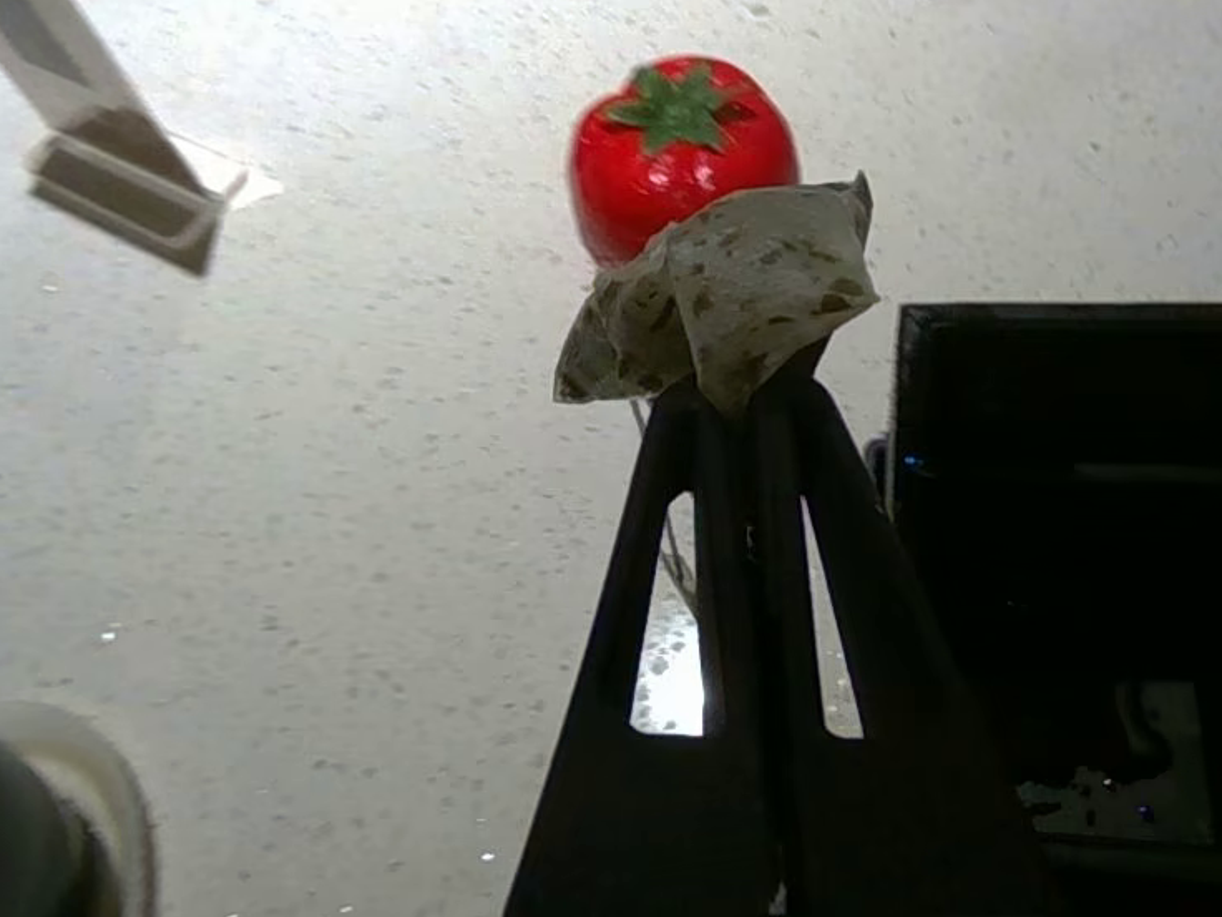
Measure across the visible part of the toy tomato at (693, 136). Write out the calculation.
True size ≈ 6.7 cm
Edge pixels: (571, 193), (770, 102)
Size in the image = √((770 - 571)² + (193 - 102)²) = 219 px
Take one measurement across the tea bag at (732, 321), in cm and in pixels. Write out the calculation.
True size ≈ 2.0 cm
Edge pixels: (668, 226), (769, 376)
Size in the image = √((769 - 668)² + (376 - 226)²) = 181 px
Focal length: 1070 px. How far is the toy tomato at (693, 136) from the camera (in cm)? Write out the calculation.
Distance from the camera = focal length × true size / size in the image = 1070 × 6.7 / 219 = 32.7 cm
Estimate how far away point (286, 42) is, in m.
0.466
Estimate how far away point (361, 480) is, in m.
0.352
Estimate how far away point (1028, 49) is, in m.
0.393
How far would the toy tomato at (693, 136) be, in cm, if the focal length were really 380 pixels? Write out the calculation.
Distance from the camera = focal length × true size / size in the image = 380 × 6.7 / 219 = 11.6 cm
